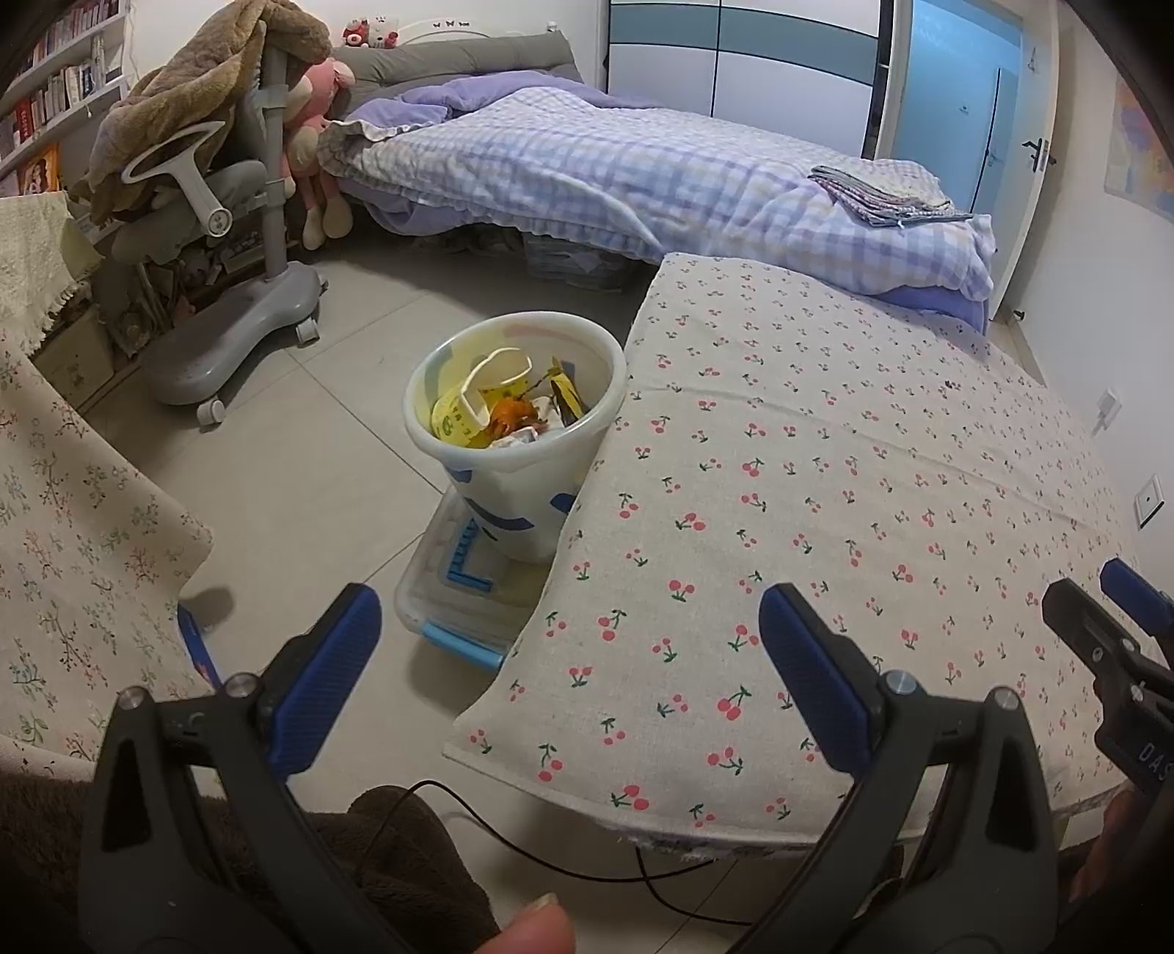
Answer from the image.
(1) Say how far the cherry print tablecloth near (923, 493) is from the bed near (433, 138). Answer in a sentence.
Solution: The actual distance between the cherry print tablecloth near (923, 493) and the bed near (433, 138) is close to 121.5 cm.
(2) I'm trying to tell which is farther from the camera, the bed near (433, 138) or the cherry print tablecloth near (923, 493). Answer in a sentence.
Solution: In terms of distance to the camera, between the bed near (433, 138) and the cherry print tablecloth near (923, 493) the larger belongs to the bed.
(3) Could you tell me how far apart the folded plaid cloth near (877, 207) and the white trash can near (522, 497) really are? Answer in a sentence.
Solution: Between the folded plaid cloth near (877, 207) and the white trash can near (522, 497), the distance is 59.9 cm.
